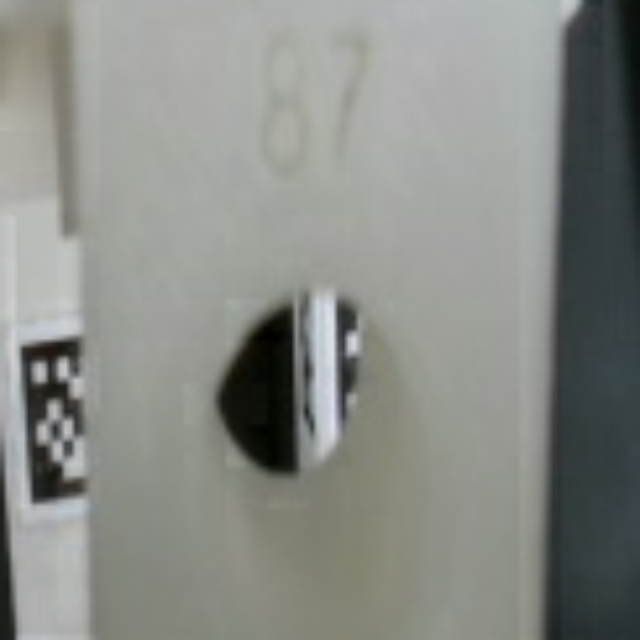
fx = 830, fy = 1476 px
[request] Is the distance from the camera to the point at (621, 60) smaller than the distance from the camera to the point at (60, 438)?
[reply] No
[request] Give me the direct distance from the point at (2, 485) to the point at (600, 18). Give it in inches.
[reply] Around 6.4 in
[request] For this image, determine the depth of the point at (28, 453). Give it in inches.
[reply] Around 6.8 in
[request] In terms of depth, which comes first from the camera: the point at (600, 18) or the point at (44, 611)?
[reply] The point at (44, 611)
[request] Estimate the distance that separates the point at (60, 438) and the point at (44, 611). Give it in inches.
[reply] Around 0.9 in
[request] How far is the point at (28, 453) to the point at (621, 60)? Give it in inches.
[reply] Around 6.0 in
